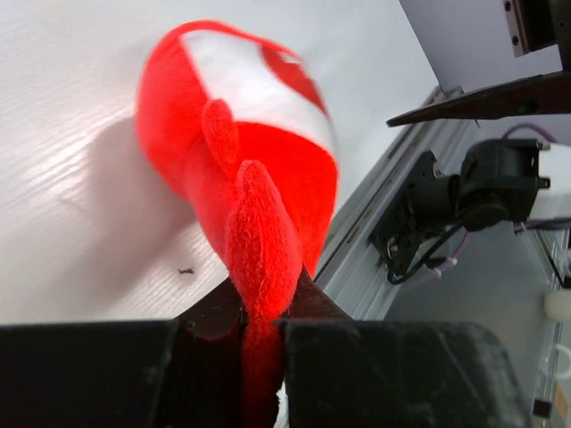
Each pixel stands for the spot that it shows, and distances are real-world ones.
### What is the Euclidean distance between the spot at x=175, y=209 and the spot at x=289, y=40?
9.1 inches

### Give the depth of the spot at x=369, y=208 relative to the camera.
16.6 inches

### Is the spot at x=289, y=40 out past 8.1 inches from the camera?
yes

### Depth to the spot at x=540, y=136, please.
23.8 inches

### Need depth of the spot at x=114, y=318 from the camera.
9.0 inches

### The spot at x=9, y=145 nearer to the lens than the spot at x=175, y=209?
yes

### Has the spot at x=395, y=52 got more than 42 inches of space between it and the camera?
no

